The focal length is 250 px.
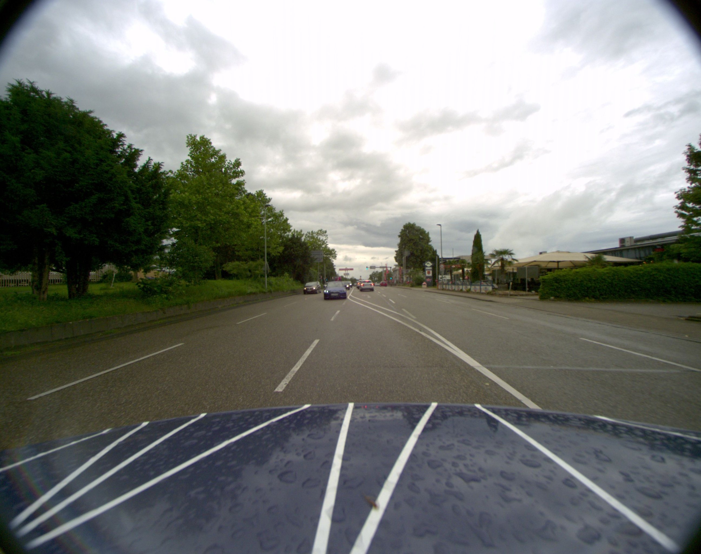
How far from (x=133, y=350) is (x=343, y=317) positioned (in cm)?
702

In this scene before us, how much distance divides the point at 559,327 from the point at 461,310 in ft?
15.0

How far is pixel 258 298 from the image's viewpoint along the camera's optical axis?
20660 millimetres

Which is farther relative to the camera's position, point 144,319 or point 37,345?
point 144,319

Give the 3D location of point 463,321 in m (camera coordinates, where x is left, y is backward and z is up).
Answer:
(-4.33, -9.56, -1.63)

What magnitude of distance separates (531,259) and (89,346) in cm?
2983

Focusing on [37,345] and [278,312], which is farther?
[278,312]

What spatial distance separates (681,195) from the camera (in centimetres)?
1659

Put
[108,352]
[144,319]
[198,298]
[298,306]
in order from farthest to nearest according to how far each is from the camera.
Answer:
[298,306]
[198,298]
[144,319]
[108,352]

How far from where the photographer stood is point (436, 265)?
46.0 meters

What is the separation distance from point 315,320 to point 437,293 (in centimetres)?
2118

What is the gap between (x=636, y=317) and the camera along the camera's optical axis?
9996 millimetres

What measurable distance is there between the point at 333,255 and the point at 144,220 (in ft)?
148

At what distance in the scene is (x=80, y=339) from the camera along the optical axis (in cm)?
760

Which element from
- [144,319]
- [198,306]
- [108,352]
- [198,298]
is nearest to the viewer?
[108,352]

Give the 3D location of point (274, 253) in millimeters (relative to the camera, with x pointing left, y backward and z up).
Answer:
(9674, -30573, 3266)

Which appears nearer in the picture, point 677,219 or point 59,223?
point 59,223

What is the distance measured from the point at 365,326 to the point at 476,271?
22.4 m

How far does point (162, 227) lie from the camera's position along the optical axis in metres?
10.8

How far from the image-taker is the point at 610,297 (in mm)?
14552

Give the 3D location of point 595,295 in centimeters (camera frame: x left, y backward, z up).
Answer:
(-1431, -1448, -94)

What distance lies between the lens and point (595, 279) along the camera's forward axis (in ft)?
47.2

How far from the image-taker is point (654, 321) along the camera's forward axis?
9222 millimetres
